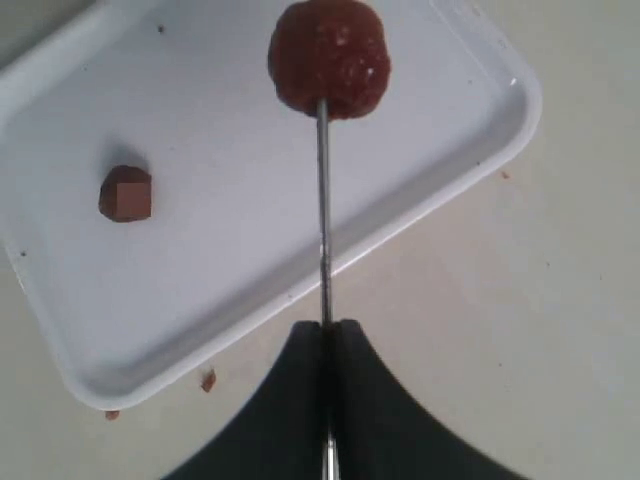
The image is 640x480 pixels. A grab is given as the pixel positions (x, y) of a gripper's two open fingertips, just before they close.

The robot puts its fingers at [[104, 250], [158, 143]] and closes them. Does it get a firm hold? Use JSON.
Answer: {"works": true}

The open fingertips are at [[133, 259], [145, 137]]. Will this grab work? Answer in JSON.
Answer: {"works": true}

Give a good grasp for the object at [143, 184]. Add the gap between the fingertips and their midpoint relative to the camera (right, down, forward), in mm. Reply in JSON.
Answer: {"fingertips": [[113, 244], [154, 151]], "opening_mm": 51, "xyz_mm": [-94, -12, 253]}

